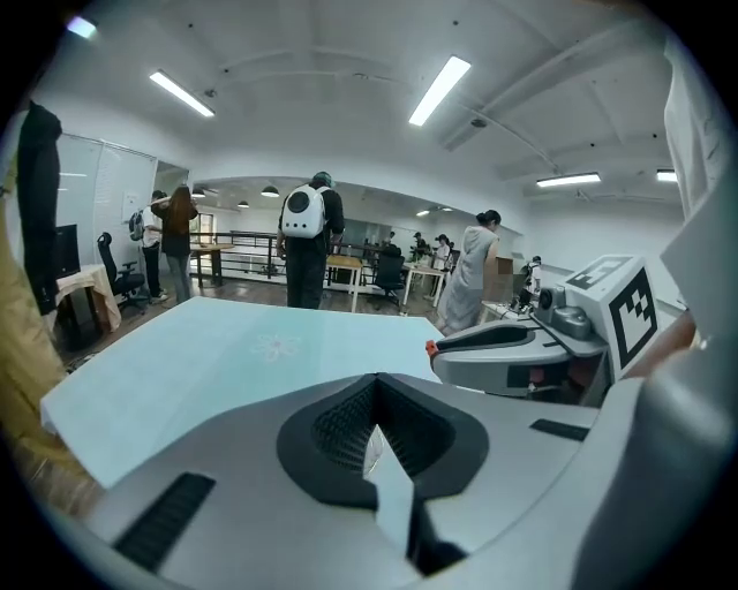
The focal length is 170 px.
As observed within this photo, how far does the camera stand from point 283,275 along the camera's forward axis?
10.530ft

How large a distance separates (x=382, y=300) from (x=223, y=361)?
2927 mm

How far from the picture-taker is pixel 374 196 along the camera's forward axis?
406.7 centimetres

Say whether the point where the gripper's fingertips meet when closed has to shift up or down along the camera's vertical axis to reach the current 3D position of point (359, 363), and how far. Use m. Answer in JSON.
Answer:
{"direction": "down", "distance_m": 0.145}

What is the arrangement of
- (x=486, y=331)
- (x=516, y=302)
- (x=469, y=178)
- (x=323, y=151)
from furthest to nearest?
1. (x=469, y=178)
2. (x=323, y=151)
3. (x=516, y=302)
4. (x=486, y=331)

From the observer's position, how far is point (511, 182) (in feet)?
9.811

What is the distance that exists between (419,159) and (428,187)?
536 mm

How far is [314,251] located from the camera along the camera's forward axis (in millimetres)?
1234

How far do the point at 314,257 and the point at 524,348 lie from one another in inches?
51.33

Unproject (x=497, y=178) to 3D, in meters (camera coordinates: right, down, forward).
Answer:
(2.836, -2.546, 2.922)

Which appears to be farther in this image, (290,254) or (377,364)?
(290,254)

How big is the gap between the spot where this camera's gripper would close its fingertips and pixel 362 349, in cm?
43.4

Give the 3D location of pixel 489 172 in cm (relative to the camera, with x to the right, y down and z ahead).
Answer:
(258.2, -259.8, 285.9)

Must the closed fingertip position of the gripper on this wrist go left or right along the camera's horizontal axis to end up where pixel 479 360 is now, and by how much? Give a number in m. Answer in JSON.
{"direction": "right", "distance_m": 0.070}

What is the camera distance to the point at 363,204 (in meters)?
4.110

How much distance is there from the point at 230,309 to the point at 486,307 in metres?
1.734

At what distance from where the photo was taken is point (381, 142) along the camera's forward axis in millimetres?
2413

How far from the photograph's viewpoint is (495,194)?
3039 mm

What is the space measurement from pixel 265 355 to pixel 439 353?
45.5 cm

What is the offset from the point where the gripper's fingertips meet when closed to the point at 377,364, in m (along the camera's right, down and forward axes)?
(0.014, 0.151, 0.358)

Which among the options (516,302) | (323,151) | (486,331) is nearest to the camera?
(486,331)

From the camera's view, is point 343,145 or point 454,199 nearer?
point 343,145

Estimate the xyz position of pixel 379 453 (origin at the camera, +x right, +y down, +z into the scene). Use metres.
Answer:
(0.018, 0.276, 0.233)

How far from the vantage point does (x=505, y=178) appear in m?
2.822

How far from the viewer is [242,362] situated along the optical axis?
0.366m

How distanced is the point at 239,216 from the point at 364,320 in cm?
462.3

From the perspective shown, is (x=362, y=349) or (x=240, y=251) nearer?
(x=362, y=349)
